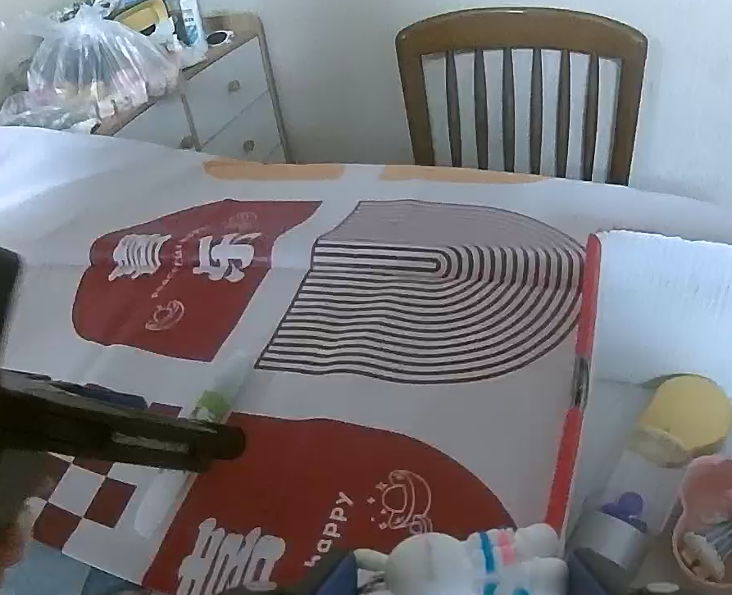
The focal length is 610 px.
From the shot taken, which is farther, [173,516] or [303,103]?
[303,103]

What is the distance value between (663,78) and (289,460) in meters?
1.050

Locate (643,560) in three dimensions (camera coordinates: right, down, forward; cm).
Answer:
(12.6, 11.9, 24.0)

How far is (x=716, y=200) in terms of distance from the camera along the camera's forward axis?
1.132 metres

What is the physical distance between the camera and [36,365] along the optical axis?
48.4 cm

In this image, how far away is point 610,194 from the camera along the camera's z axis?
526 millimetres

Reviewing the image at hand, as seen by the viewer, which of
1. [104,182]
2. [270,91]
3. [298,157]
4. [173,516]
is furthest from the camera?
[298,157]

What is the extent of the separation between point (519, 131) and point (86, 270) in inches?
35.53

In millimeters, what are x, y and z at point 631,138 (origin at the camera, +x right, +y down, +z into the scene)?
(498, -329, 1086)

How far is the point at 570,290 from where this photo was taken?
1.374 ft

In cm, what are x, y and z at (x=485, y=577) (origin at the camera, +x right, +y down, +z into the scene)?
(2.7, 6.4, 12.8)

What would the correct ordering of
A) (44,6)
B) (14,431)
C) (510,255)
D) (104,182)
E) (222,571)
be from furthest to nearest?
(44,6), (104,182), (510,255), (222,571), (14,431)

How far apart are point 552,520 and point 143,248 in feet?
1.583

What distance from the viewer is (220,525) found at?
1.069 ft

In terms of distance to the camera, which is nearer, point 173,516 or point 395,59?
point 173,516

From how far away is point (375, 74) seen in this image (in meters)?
1.240

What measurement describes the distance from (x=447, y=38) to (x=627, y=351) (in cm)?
89.7

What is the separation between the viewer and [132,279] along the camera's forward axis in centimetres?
54.5

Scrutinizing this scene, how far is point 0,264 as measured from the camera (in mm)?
203

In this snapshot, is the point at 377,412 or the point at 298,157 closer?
the point at 377,412

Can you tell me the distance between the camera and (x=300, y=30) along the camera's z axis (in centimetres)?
122.5

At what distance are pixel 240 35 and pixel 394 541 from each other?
45.65 inches

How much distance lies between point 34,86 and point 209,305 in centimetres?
69.4
